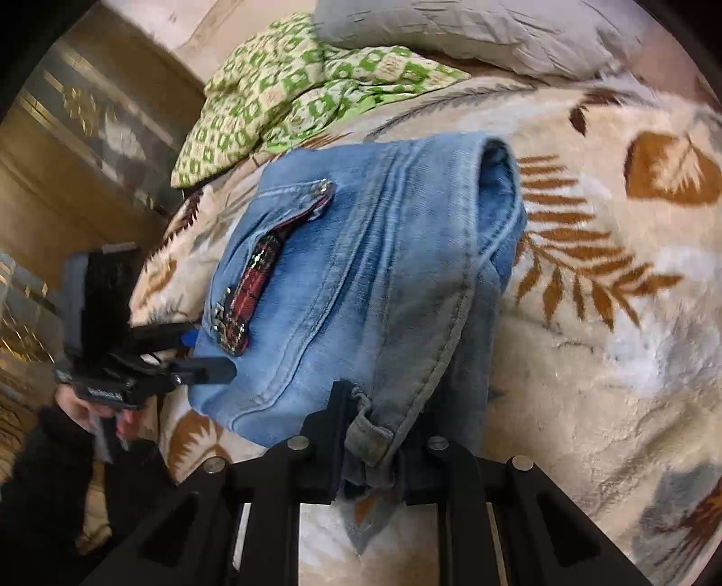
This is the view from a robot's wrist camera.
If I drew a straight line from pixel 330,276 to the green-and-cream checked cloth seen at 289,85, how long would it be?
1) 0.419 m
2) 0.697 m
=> 1
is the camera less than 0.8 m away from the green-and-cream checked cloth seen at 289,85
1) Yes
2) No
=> 1
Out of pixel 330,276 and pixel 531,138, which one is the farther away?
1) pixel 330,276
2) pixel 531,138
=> 2
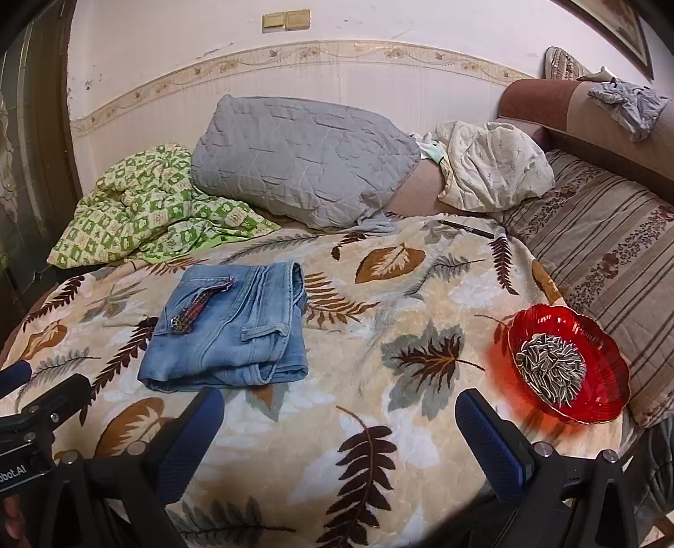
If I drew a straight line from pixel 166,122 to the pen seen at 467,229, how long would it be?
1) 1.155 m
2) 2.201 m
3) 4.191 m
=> 1
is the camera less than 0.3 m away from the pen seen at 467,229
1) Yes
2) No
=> 2
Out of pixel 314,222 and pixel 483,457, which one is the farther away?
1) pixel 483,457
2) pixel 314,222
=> 2
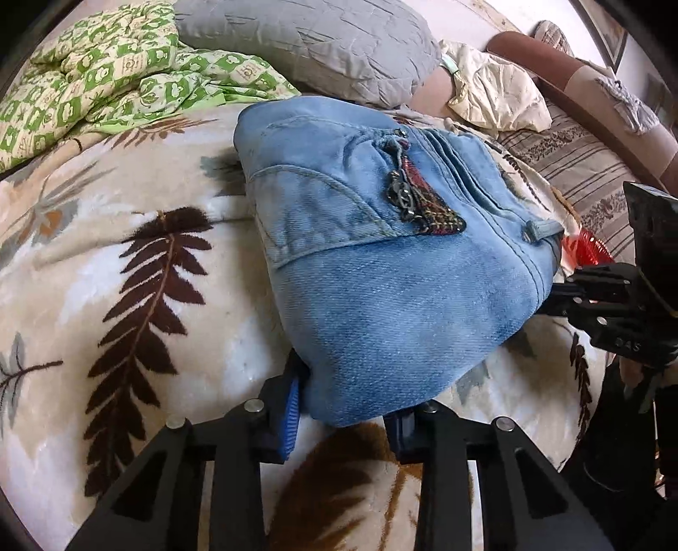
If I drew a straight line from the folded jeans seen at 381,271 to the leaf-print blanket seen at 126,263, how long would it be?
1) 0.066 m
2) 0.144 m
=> 2
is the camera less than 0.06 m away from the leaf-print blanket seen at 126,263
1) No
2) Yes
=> 1
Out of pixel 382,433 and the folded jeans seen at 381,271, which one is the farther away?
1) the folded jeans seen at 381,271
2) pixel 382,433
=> 2
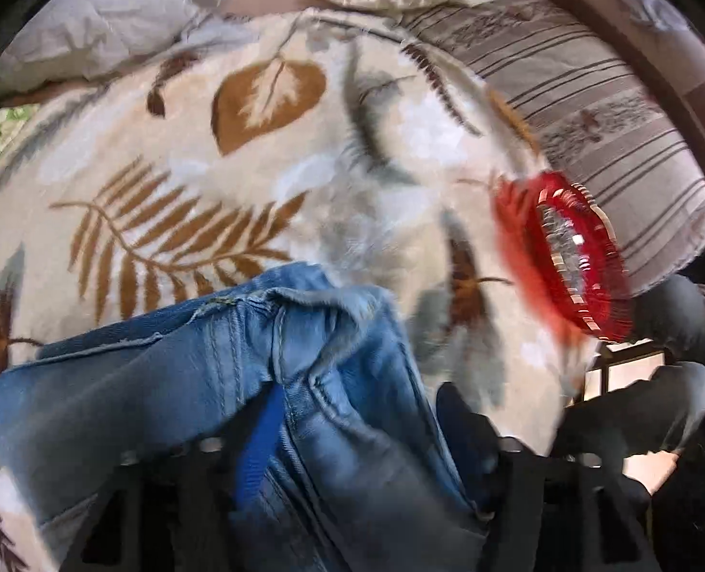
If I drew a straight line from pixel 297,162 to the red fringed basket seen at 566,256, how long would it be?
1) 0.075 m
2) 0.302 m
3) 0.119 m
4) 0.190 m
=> 2
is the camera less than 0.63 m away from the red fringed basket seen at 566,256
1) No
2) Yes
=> 2
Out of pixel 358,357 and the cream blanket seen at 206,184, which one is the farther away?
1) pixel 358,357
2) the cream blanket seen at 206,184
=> 2
